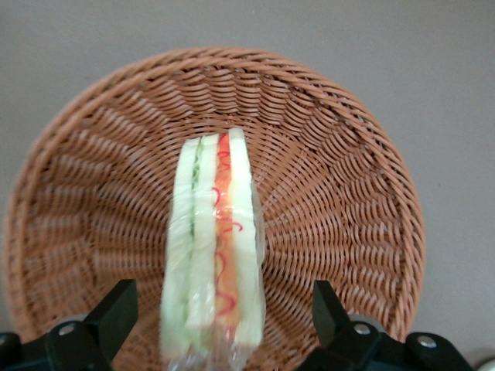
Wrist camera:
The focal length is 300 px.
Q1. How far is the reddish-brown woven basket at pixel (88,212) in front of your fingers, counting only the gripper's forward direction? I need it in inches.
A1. about 3.2 in

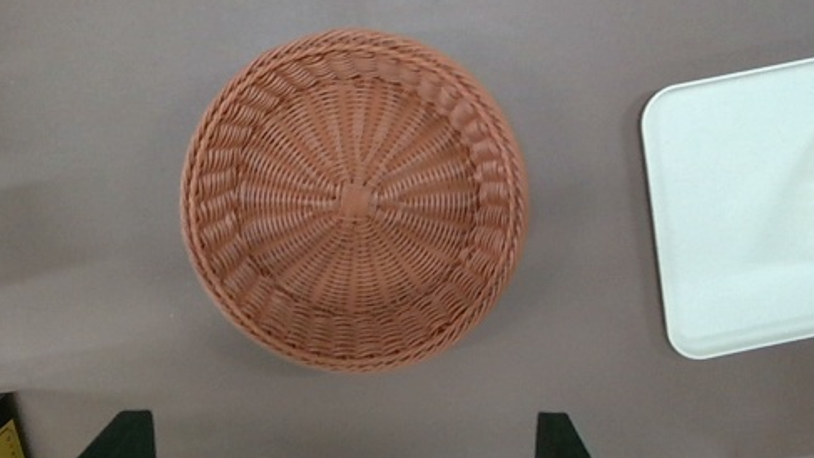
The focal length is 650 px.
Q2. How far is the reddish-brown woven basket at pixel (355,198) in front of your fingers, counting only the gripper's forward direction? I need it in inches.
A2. about 16.8 in

